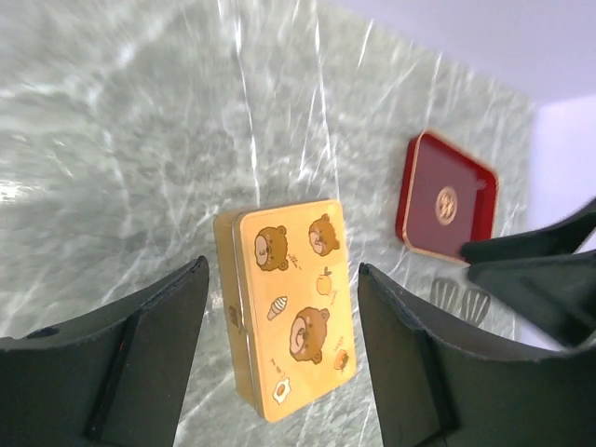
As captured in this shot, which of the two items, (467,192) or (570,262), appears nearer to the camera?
(570,262)

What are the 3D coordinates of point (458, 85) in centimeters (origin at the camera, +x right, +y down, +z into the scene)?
(25.7, -22.3, 57.3)

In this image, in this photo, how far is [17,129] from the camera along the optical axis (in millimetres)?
250

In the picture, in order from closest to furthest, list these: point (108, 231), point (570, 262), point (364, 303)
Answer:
point (364, 303), point (570, 262), point (108, 231)

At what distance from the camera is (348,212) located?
44.1cm

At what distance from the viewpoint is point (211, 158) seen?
13.19 inches

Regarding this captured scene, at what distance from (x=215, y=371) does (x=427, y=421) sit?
1.015ft

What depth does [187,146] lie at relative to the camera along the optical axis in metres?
0.321

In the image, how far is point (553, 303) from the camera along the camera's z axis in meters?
0.239

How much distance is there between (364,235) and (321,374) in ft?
0.592

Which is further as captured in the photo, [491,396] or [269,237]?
[269,237]

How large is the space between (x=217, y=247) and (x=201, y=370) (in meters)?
0.115

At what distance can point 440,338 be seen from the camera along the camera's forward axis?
74mm

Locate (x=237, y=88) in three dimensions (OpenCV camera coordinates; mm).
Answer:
(-56, -131, 347)

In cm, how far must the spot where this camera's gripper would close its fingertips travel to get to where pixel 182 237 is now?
19.7

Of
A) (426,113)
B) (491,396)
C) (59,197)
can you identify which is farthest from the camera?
(426,113)

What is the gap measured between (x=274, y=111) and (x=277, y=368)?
0.816 feet

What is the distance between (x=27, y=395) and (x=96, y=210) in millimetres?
257

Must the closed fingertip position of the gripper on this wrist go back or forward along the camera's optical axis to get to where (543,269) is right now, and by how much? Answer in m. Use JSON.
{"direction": "forward", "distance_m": 0.089}

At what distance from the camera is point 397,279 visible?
0.502 metres

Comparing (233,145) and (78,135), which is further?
(233,145)

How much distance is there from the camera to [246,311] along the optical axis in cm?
31.0

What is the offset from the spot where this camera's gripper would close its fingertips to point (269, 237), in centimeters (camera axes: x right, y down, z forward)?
(-1.7, -0.7, 16.4)

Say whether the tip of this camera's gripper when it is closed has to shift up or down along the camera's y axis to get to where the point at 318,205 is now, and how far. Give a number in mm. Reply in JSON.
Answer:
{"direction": "up", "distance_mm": 37}

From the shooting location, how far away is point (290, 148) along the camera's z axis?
15.19 inches

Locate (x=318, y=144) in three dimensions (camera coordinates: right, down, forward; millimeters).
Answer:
(24, -91, 408)

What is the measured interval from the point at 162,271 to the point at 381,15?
0.393 meters
